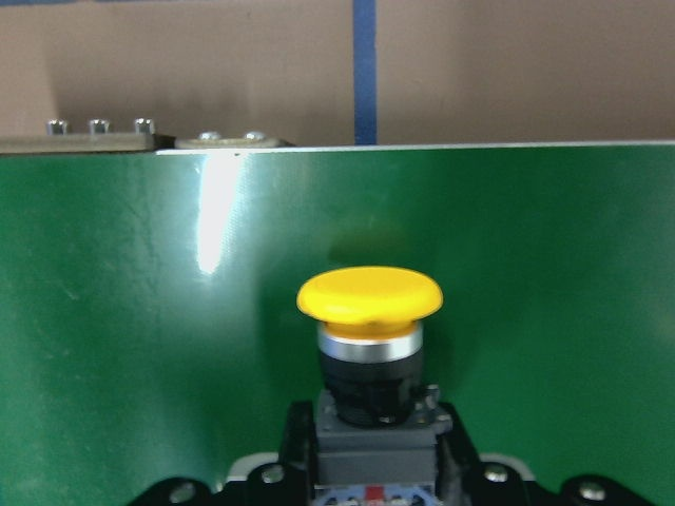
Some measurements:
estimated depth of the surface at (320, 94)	8.6 inches
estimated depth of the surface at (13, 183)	6.3 inches
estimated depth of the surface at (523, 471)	5.2 inches
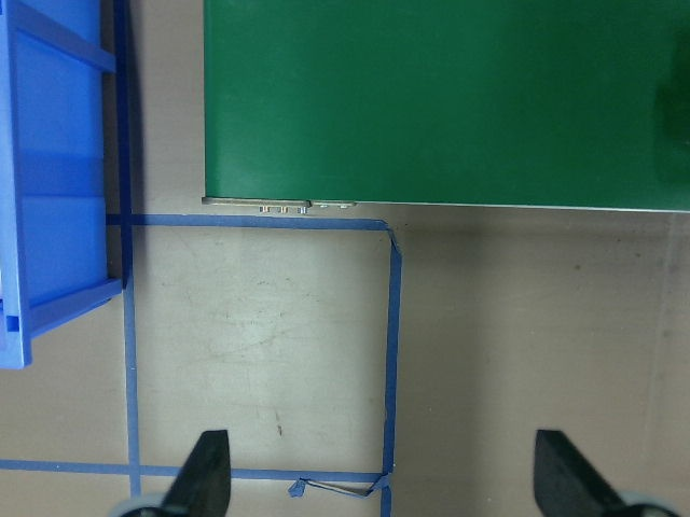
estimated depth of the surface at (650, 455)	18.3 inches
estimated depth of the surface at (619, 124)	14.1 inches
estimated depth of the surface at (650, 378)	17.9 inches
